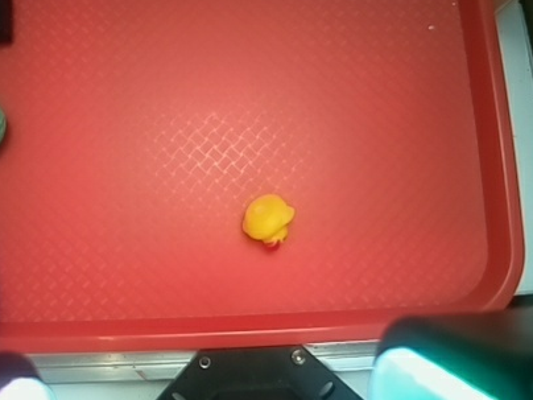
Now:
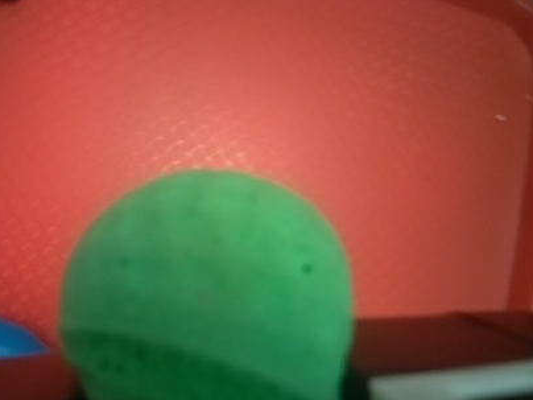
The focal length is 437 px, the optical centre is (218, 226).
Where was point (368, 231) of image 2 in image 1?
[338, 150]
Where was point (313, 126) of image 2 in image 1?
[268, 76]
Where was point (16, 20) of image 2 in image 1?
[15, 58]
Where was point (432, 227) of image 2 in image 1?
[393, 133]
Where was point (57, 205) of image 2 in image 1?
[78, 190]
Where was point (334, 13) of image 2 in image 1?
out of view
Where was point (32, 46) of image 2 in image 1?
[32, 74]
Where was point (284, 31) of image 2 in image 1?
[225, 8]
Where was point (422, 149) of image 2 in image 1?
[367, 71]
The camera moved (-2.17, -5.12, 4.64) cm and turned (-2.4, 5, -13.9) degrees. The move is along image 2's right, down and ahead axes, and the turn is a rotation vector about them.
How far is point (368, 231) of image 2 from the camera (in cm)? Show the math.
Same point in image 1: (338, 150)
Lens distortion: small
Without the rotation = (338, 150) rotated by (2.4, -5, 13.9) degrees = (315, 159)
Shift in y = 159 - 231 = -72 px
Pixels from centre = 159 - 226 = -67 px
Depth = (focal length * move down - pixels from centre * move ahead) / shift = (437 * (-5.12) - (-67) * 4.64) / (-72) = (-2237.44 - (-310.88)) / (-72) = -1926.56 / (-72) = 26.8 cm
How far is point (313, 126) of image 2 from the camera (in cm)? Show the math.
Same point in image 1: (268, 76)
Lens distortion: small
Without the rotation = (268, 76) rotated by (2.4, -5, 13.9) degrees = (267, 69)
Shift in y = 69 - 126 = -57 px
Pixels from centre = 69 - 226 = -157 px
Depth = (focal length * move down - pixels from centre * move ahead) / shift = (437 * (-5.12) - (-157) * 4.64) / (-57) = (-2237.44 - (-728.48)) / (-57) = -1508.96 / (-57) = 26.5 cm
